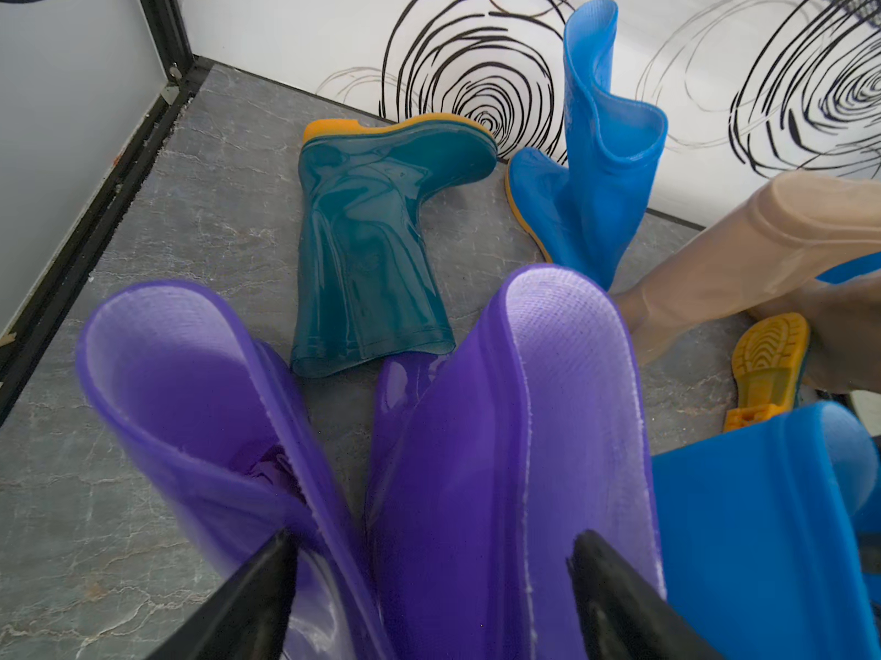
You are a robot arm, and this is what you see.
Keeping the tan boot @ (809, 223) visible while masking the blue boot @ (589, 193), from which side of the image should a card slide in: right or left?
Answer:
left
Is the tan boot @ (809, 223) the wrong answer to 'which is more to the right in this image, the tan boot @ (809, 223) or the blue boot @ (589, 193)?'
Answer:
no
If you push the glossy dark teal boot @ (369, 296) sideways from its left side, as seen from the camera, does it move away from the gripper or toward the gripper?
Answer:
toward the gripper
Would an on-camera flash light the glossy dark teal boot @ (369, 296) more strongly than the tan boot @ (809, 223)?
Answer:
no
